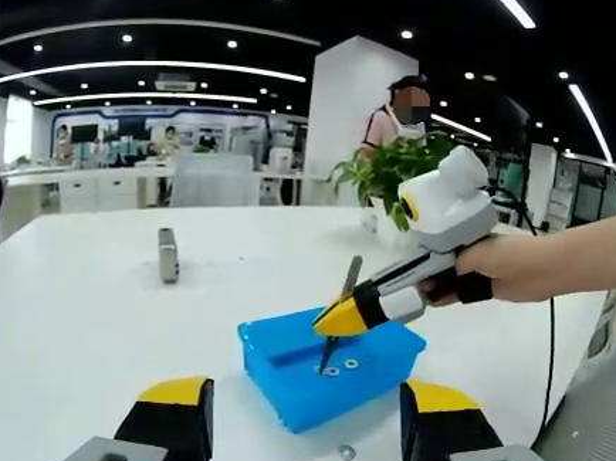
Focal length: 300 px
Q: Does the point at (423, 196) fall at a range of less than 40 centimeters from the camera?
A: Yes
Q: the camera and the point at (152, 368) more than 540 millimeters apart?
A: No
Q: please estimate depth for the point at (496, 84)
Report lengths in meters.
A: 3.479 meters
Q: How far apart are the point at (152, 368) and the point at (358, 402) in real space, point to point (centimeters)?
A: 21.9 centimeters
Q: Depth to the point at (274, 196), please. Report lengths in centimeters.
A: 417.2 centimeters
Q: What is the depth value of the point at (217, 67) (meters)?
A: 4.431 meters
